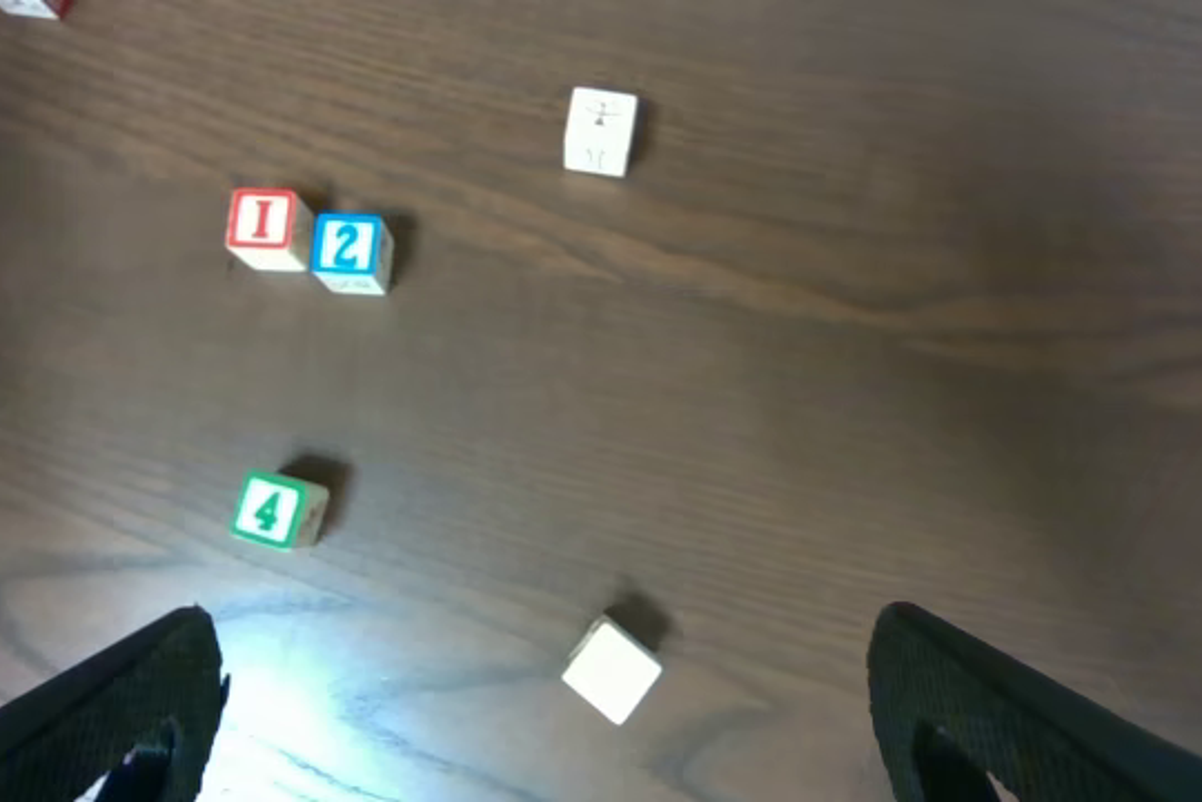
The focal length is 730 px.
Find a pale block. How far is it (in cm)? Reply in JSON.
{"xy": [602, 110], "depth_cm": 34.0}
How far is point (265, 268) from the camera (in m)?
0.359
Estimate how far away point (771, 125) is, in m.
0.369
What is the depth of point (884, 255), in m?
0.355
